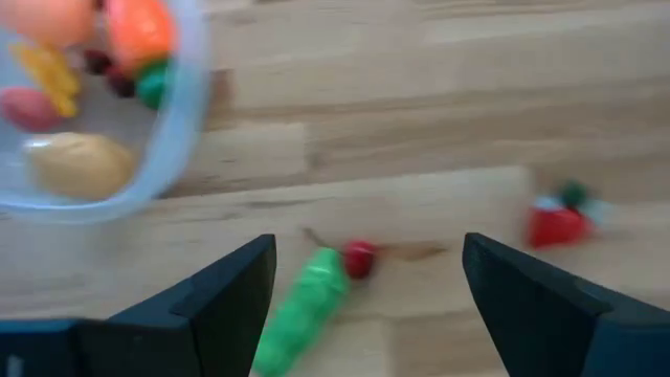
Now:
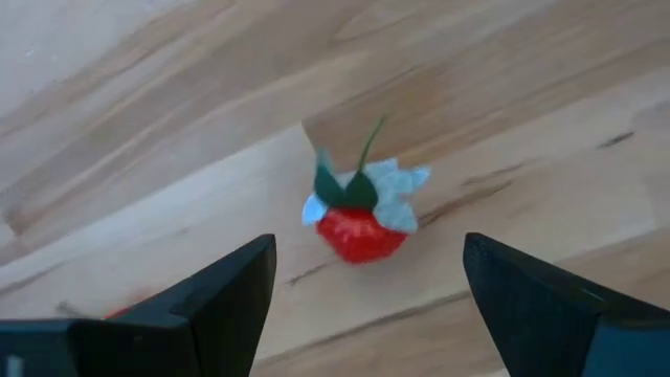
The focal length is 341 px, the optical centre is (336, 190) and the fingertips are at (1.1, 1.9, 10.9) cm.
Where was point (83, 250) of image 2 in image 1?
[350, 194]
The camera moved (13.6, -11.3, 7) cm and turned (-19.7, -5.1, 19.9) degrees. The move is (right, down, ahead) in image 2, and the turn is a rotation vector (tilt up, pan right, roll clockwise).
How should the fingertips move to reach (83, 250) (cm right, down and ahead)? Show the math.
Same point in image 1: (350, 194)
Lens distortion: small
With the camera's turn undone = (350, 194) rotated by (19.7, 5.1, -19.9) degrees = (361, 63)
Parallax in x = 361 − 83 = 278 px
Pixels from centre = 361 − 336 = 25 px
Depth = (focal length × move right − pixels from centre × move ahead) / parallax = (341 × 13.6 − 25 × 7) / 278 = (4637.6 − 175) / 278 = 4462.6 / 278 = 16.1 cm
Right of the camera ≈ -12.2 cm
Down from the camera ≈ 2.9 cm
From the fingertips = (right, down, depth) − fingertips = (-12.2, 2.9, 16.1) − (1.1, 1.9, 10.9) = (-13.3, 1.0, 5.2) cm
If I closed now, would that point be between the fingertips? no
